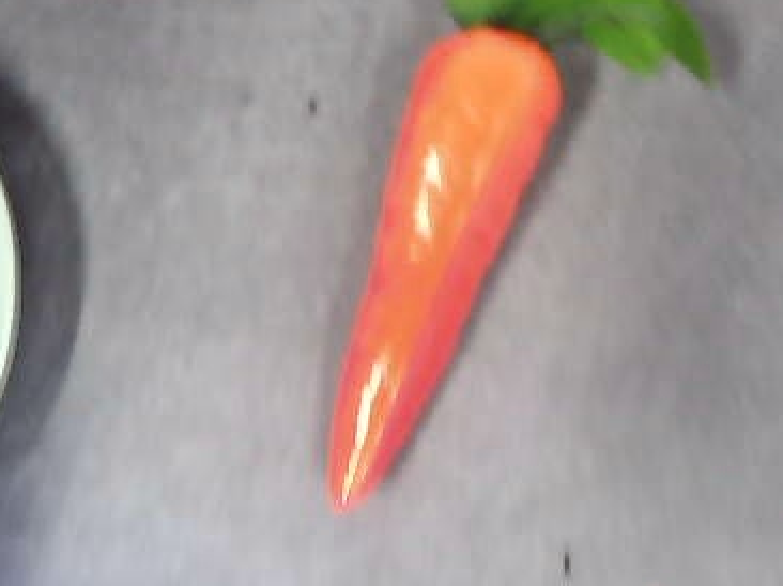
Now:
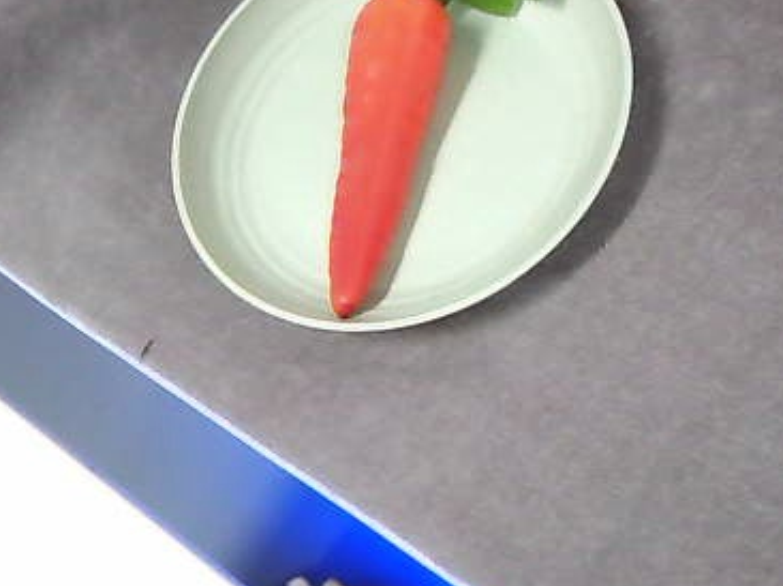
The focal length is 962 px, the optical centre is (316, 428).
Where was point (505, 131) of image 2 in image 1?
out of view
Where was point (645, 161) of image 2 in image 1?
[81, 291]
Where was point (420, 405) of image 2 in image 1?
out of view
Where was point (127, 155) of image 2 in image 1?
out of view
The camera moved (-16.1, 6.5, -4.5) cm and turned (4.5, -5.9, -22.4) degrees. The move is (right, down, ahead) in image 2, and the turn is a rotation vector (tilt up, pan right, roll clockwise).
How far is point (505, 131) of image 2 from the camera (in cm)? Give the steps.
Same point in image 1: out of view, so can't triangulate
Depth by eye ~ 41.2 cm
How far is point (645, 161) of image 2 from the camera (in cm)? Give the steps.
Same point in image 1: (81, 291)
Lens distortion: small
Corrected for the turn = (81, 291) rotated by (-4.5, 5.9, 22.4) degrees = (236, 309)
Shift in x = 236 - 645 = -409 px
Pixels from centre = 236 - 316 = -80 px
Depth = (focal length * move right - pixels from centre * move ahead) / shift = (962 * (-16.1) - (-80) * (-4.5)) / (-409) = (-15488.2 - 360) / (-409) = -15848.2 / (-409) = 38.7 cm
